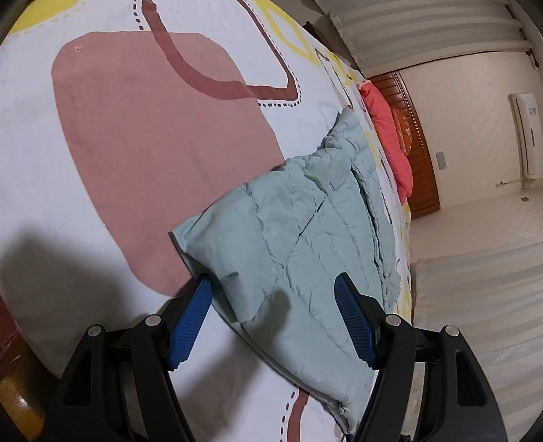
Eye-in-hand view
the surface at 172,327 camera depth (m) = 0.069
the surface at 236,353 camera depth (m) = 0.114
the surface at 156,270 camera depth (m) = 0.095
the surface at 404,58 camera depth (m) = 1.143
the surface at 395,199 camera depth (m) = 1.068
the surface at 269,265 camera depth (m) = 0.141
